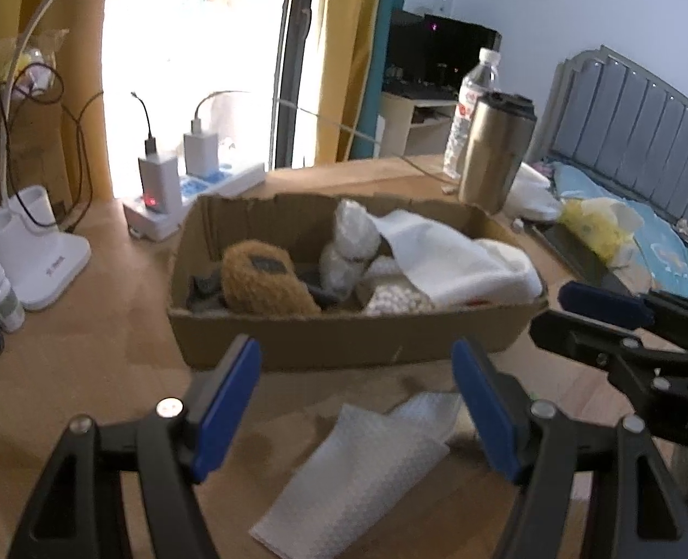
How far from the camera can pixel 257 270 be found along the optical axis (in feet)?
0.612

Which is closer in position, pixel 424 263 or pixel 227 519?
pixel 227 519

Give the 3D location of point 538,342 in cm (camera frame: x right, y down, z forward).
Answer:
(8.9, 3.0, 13.3)

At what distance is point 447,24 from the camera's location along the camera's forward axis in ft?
4.585

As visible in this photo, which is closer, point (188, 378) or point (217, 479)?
point (217, 479)

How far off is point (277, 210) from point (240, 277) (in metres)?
0.106

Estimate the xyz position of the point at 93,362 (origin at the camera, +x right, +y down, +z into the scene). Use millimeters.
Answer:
(-187, 66, 193)

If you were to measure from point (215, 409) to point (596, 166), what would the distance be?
239.8 cm

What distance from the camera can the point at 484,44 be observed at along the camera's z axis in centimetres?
135.8

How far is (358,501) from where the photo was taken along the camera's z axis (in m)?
0.143

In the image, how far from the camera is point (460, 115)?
0.462m

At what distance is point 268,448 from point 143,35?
70.19 inches

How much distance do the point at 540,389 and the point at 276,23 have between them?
1.326 m

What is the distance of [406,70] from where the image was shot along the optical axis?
5.017 ft

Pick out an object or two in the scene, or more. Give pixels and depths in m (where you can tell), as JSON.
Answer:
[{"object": "wooden table", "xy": [100, 369], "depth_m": 0.191}, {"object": "cardboard box", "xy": [345, 336], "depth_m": 0.194}, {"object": "grey headboard", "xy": [645, 124]}]

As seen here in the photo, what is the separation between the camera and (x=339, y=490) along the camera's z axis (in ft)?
0.492

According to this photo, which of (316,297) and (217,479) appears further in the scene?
(316,297)

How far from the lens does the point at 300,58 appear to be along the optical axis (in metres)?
1.031
